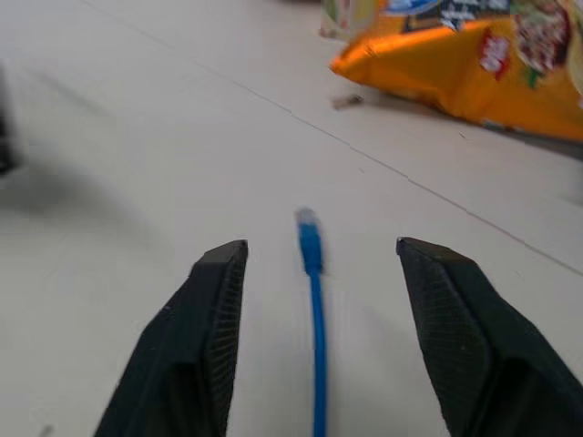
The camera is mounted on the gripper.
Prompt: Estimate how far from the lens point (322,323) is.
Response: approx. 15.6 centimetres

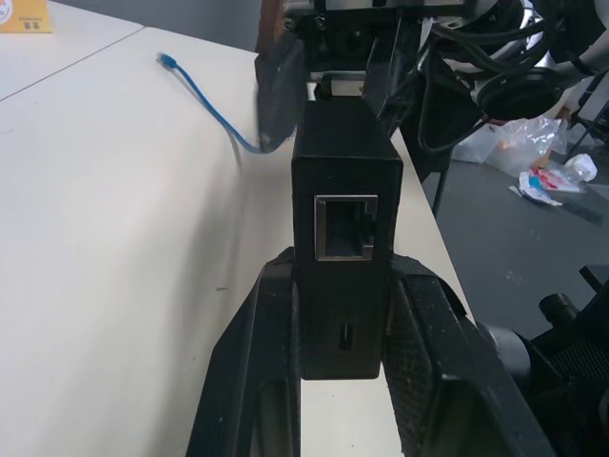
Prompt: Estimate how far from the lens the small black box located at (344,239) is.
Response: approx. 7.6 centimetres

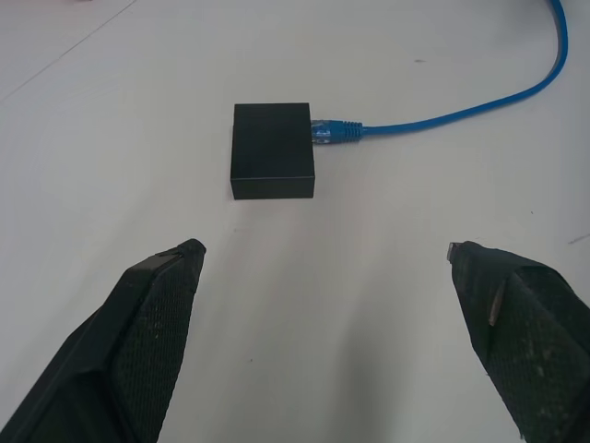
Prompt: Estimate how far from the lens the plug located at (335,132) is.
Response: approx. 21.4 centimetres

